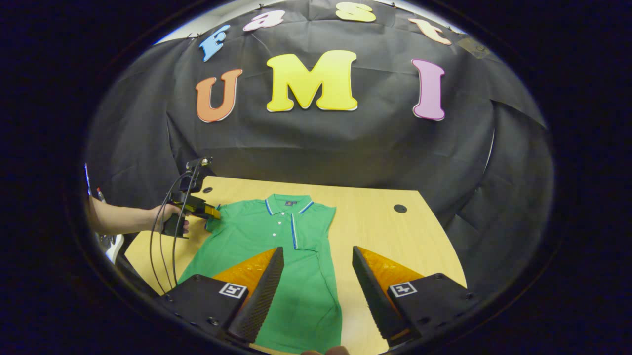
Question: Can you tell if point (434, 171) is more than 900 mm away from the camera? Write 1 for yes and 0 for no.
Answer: 0

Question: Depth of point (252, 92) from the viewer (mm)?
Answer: 521

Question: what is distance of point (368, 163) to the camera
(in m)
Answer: 0.607

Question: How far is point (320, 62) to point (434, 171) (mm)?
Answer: 706

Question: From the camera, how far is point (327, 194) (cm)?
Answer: 62.1

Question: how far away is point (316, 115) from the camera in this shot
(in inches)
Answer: 21.3

